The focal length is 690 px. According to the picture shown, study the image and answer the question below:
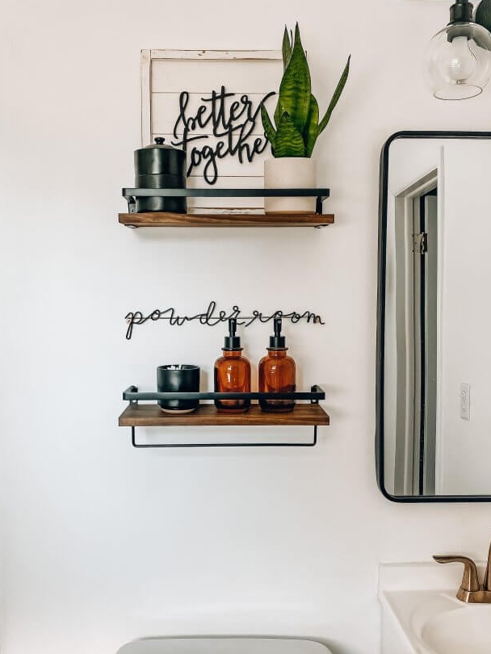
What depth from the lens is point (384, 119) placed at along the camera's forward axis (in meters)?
1.45

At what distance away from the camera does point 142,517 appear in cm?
146

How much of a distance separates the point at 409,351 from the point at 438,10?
0.70 meters

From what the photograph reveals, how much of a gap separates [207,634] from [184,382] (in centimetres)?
56

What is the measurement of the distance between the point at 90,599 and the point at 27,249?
76cm

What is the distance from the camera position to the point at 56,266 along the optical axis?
1.44 meters

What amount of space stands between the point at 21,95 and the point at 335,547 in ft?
3.77

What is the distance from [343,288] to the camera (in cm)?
146

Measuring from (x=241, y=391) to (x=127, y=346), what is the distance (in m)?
0.26

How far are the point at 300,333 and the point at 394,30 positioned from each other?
2.14 feet

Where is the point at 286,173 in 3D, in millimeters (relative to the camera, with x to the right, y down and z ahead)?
(77, -292, 1323)

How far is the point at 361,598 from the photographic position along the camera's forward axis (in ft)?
4.82

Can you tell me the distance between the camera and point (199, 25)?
1432 mm

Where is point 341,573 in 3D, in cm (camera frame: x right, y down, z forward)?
(21, 53, 147)

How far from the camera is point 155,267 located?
1446mm

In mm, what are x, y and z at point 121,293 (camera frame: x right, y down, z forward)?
(-260, -70, 1447)

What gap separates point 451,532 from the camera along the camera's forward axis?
1478 mm

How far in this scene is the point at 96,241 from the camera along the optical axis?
56.7 inches
